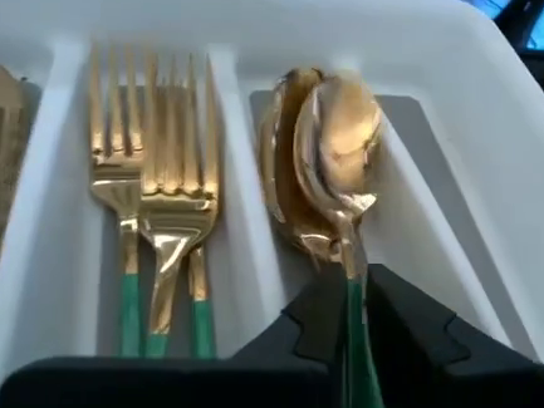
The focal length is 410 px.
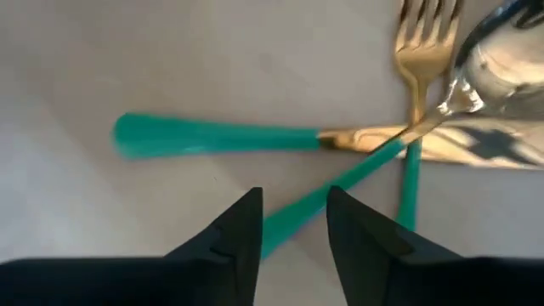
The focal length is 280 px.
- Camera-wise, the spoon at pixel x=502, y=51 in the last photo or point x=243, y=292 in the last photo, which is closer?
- point x=243, y=292 in the last photo
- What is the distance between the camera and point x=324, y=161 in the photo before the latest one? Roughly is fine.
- ~129 millimetres
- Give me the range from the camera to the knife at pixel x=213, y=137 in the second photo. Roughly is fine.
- ~138 millimetres
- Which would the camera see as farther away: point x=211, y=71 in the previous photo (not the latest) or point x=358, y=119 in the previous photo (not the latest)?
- point x=211, y=71 in the previous photo (not the latest)
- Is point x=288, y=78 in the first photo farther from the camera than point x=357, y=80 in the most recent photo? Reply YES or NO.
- YES
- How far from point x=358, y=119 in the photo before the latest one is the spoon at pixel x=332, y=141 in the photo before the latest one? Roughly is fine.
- ~13 millimetres
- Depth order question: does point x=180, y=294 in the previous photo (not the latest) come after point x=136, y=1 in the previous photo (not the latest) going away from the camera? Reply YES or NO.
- NO
